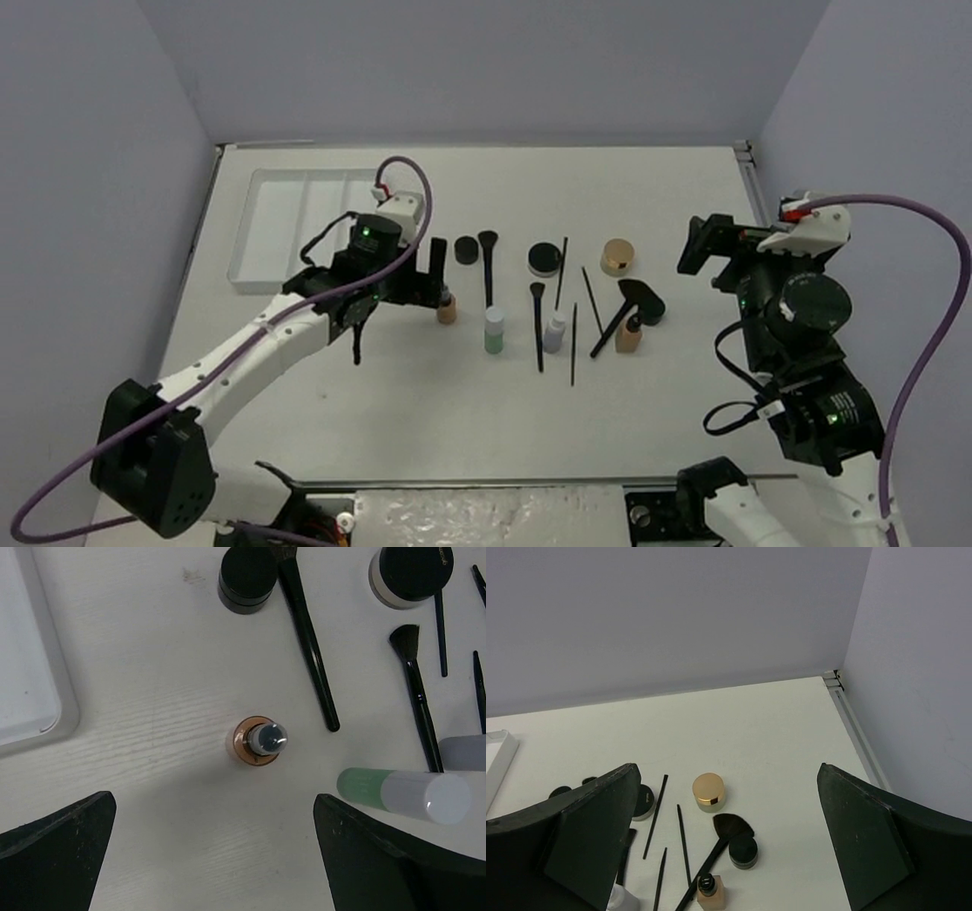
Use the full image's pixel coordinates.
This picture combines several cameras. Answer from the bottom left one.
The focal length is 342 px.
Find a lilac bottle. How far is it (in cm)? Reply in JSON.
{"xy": [474, 752], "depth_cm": 27.1}
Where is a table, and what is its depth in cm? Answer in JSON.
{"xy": [160, 834], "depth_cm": 28.4}
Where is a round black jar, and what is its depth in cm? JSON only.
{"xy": [247, 580], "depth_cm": 26.0}
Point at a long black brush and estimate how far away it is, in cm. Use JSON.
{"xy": [308, 642], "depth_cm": 28.7}
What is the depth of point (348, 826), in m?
0.109
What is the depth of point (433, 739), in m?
0.302
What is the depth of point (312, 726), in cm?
29.8
